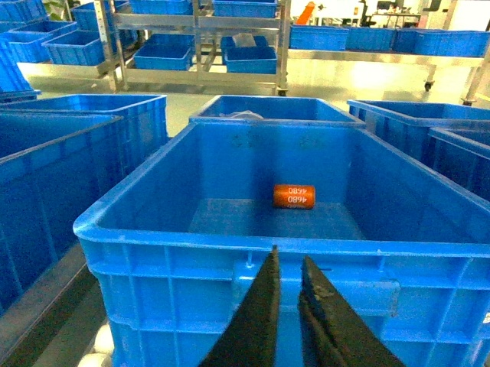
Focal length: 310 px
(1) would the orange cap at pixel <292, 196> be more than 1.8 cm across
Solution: yes
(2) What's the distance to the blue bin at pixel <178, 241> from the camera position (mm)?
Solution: around 186 mm
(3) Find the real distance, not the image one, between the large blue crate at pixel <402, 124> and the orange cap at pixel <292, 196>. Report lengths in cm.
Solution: around 30.8 cm
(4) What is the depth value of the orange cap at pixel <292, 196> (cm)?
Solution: around 57.8 cm
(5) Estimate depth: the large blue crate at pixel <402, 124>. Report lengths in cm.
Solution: around 66.3 cm
